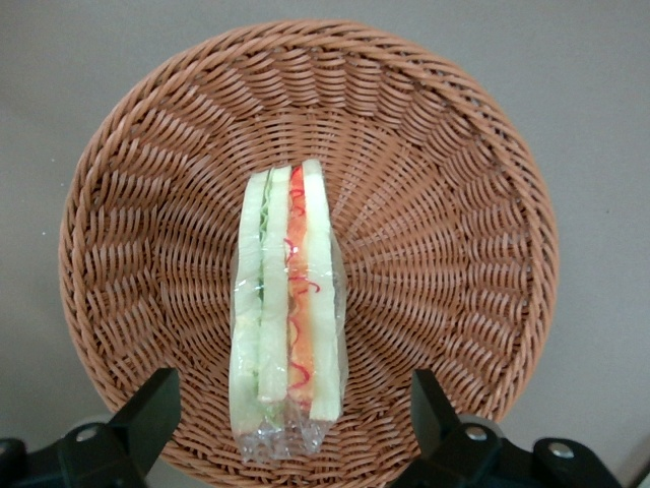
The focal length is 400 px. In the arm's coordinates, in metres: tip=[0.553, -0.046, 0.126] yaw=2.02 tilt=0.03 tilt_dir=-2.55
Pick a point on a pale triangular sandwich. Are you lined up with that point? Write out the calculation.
Pale triangular sandwich: at (285, 326)
Where the gripper would land: (299, 369)
Error right in the picture ≈ -0.007 m
Error up in the picture ≈ 0.015 m
Picture right, in the arm's axes = (cos(yaw), sin(yaw)) = (cos(2.02), sin(2.02)) = (-0.434, 0.901)
Picture up, in the arm's axes = (-sin(yaw), cos(yaw)) = (-0.901, -0.434)
Move = error right × picture right + error up × picture up = -0.007 × (-0.434, 0.901) + 0.015 × (-0.901, -0.434) = (-0.010, -0.013) m
Goal = tip + move = (0.553, -0.046) + (-0.010, -0.013) = (0.543, -0.059) m
Length of the move = √((-0.010)² + (-0.013)²) = 0.016 m
Lined up (within 0.02 m)? 0.016 < 0.02, so yes
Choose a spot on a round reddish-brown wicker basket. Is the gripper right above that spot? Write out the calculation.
Round reddish-brown wicker basket: at (447, 255)
Where the gripper would land: (299, 369)
Error right in the picture ≈ 0.094 m
Error up in the picture ≈ 0.031 m
Picture right, in the arm's axes = (cos(yaw), sin(yaw)) = (cos(2.02), sin(2.02)) = (-0.434, 0.901)
Picture up, in the arm's axes = (-sin(yaw), cos(yaw)) = (-0.901, -0.434)
Move = error right × picture right + error up × picture up = 0.094 × (-0.434, 0.901) + 0.031 × (-0.901, -0.434) = (-0.069, 0.071) m
Goal = tip + move = (0.553, -0.046) + (-0.069, 0.071) = (0.484, 0.025) m
Length of the move = √((-0.069)² + 0.071²) = 0.099 m
Lined up (within 0.02 m)? 0.099 ≥ 0.02, so no
